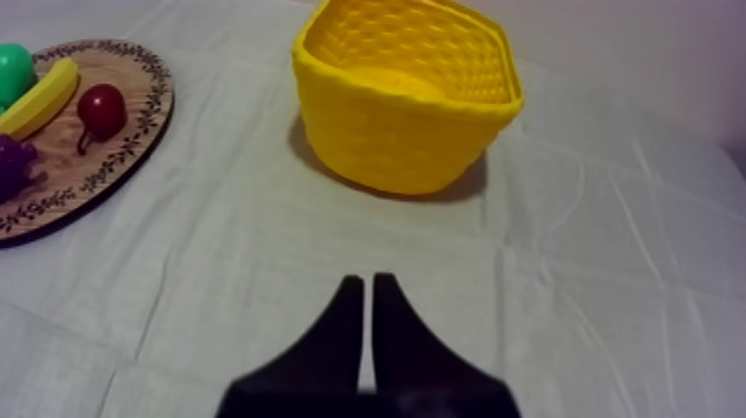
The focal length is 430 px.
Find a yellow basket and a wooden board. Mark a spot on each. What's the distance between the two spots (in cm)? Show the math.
Yellow basket: at (400, 125), depth ~ 29.5 cm
Wooden board: at (73, 177), depth ~ 29.3 cm
Gap in the image plane ~ 27.4 cm
Depth gap = 29.5 - 29.3 = 0.2 cm
Total distance = sqrt(gap in the image plane**2 + depth gap**2) = sqrt(27.4**2 + 0.2**2) = 27.4 cm
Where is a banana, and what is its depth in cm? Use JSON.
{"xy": [44, 99], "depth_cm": 31.5}
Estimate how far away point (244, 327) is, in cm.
26.1
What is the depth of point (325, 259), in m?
0.309
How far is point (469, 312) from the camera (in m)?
0.306
